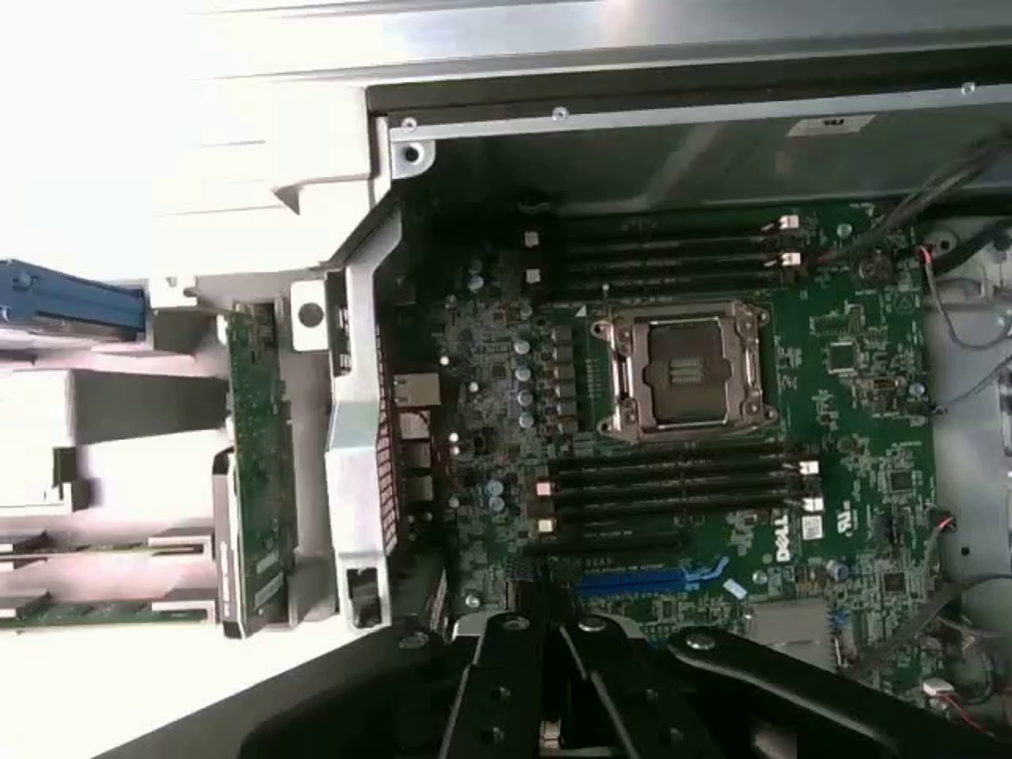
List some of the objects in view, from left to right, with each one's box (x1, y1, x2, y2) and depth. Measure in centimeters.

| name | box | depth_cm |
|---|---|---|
| green motherboard | [0, 596, 215, 631] | 35.1 |
| green motherboard | [215, 304, 297, 637] | 30.2 |
| green motherboard | [391, 204, 936, 669] | 35.4 |
| black cable | [814, 128, 1012, 266] | 28.8 |
| black cable | [844, 572, 1012, 678] | 35.5 |
| black cable | [935, 217, 1012, 277] | 37.1 |
| black cable | [953, 645, 999, 707] | 35.9 |

